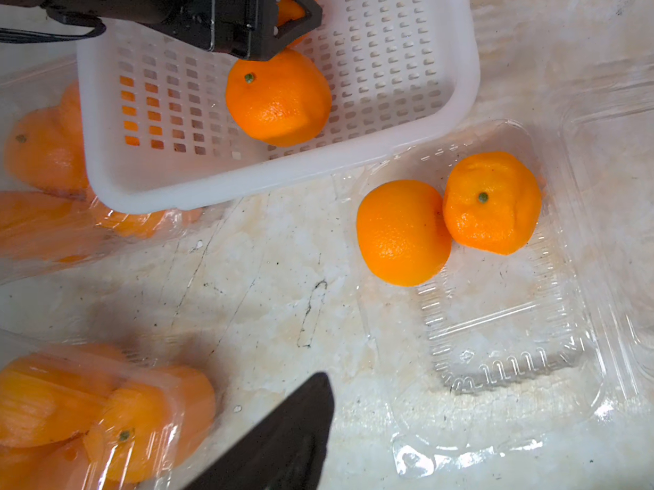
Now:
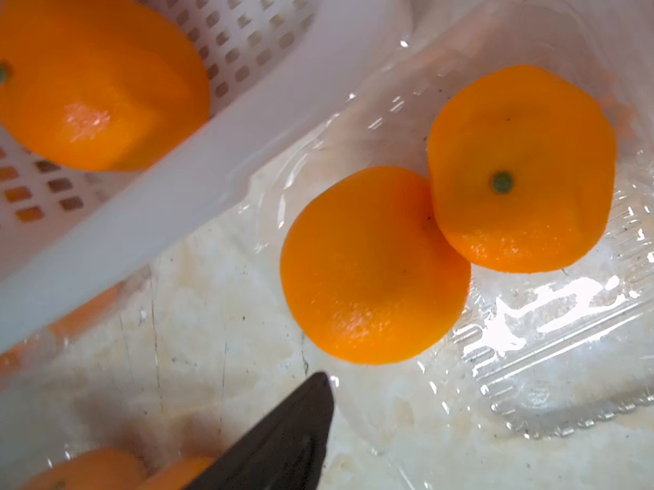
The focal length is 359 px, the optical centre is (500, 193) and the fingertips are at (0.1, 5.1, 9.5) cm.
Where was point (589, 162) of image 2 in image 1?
[526, 201]
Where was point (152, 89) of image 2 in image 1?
[311, 108]
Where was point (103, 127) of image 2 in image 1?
[281, 118]
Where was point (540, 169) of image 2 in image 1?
[502, 197]
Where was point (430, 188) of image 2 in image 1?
[443, 195]
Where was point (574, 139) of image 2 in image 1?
[518, 188]
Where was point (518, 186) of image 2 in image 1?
[490, 201]
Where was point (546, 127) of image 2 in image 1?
[508, 179]
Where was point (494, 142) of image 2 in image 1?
[484, 179]
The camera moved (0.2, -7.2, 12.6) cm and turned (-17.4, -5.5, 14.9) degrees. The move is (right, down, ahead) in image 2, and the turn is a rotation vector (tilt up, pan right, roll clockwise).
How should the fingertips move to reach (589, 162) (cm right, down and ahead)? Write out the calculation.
Same point in image 1: (526, 201)
Lens distortion: small
Without the rotation = (526, 201) rotated by (17.4, 5.5, -14.9) degrees = (549, 78)
Disparity in y = 78 − 162 = -84 px
Pixels from centre = 78 − 193 = -115 px
Depth = (focal length × move down − pixels from centre × move ahead) ÷ disparity = (359 × (-7.2) − (-115) × 12.6) ÷ (-84) = (-2584.8 − (-1449)) ÷ (-84) = -1135.8 ÷ (-84) = 13.5 cm
Right of the camera = (x − centre x) × depth ÷ focal length = (589 − 500) × 13.5 ÷ 359 = 3.3 cm
Down from the camera = (y − centre y) × depth ÷ focal length = (162 − 193) × 13.5 ÷ 359 = -1.2 cm
From the fingertips = (right, down, depth) − fingertips = (3.3, -1.2, 13.5) − (0.1, 5.1, 9.5) = (3.2, -6.3, 4.0) cm
Between the fingers? no
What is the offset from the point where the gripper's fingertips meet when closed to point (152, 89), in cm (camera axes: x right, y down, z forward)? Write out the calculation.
Same point in image 1: (311, 108)
Lens distortion: small
Without the rotation = (311, 108) rotated by (17.4, 5.5, -14.9) degrees = (306, 42)
Disparity in x = 306 − 152 = 154 px
Pixels from centre = 306 − 500 = -194 px
Depth = (focal length × move right − pixels from centre × move ahead) ÷ disparity = (359 × 0.2 − (-194) × 12.6) ÷ 154 = (71.8 − (-2444.4)) ÷ 154 = 2516.2 ÷ 154 = 16.3 cm
Right of the camera ≈ -15.9 cm
Down from the camera ≈ -4.4 cm
From the fingertips = (right, down, depth) − fingertips = (-15.9, -4.4, 16.3) − (0.1, 5.1, 9.5) = (-16.0, -9.5, 6.8) cm
Between the fingers? no
